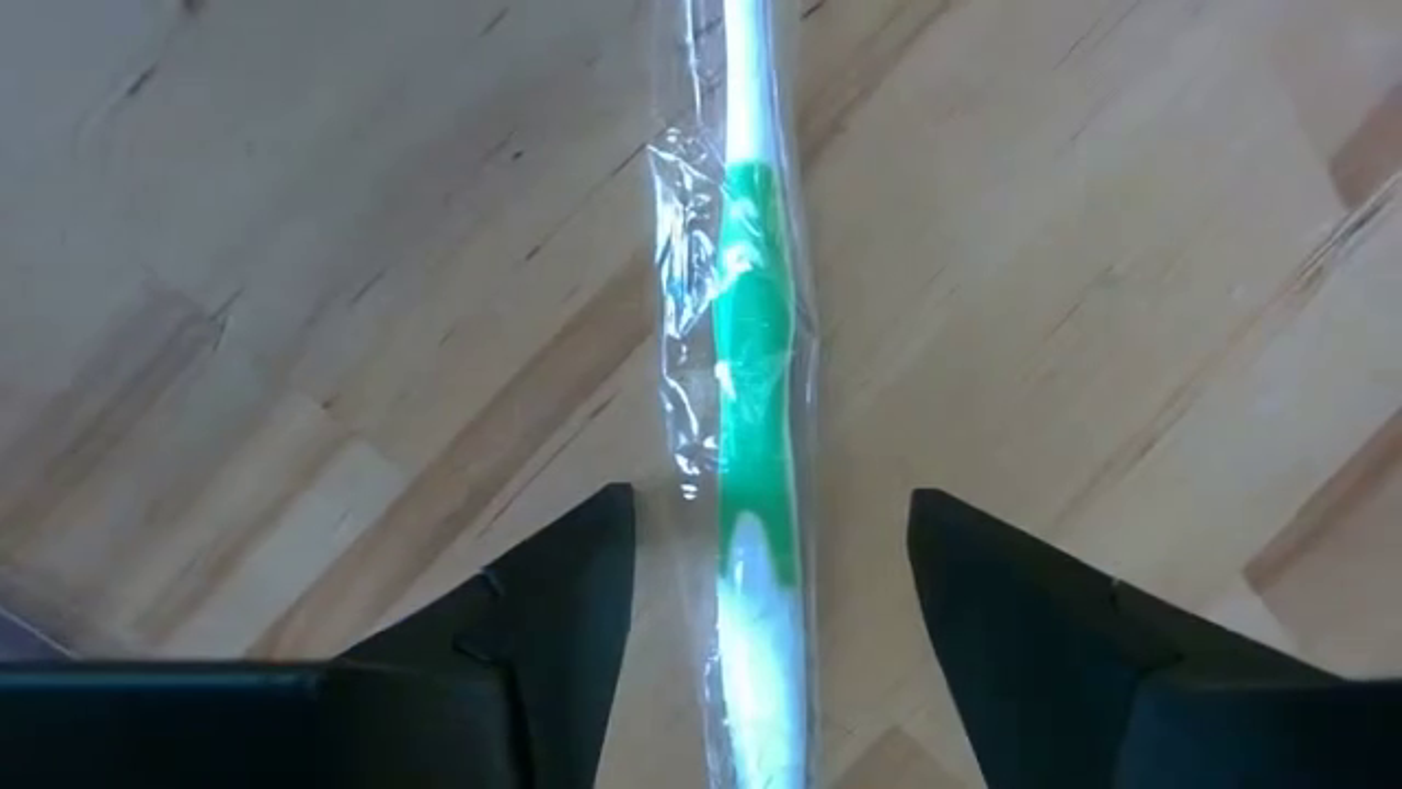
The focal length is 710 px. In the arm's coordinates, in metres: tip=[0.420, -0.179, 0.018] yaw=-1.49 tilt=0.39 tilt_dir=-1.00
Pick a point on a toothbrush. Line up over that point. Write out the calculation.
Toothbrush: at (756, 288)
Spot straight below the gripper: (771, 524)
Offset right in the picture ≈ -0.004 m
Offset up in the picture ≈ 0.035 m
Picture right, in the arm's axes = (cos(yaw), sin(yaw)) = (cos(-1.49), sin(-1.49)) = (0.081, -0.997)
Picture up, in the arm's axes = (-sin(yaw), cos(yaw)) = (0.997, 0.081)
Move = offset right · picture right + offset up · picture up = -0.004 · (0.081, -0.997) + 0.035 · (0.997, 0.081) = (0.035, 0.007) m
New position = tip + move = (0.420, -0.179) + (0.035, 0.007) = (0.455, -0.172) m
Distance to move = √(0.035² + 0.007²) = 0.036 m
Lined up before the move (within 0.02 m)? 0.036 ≥ 0.02, so no
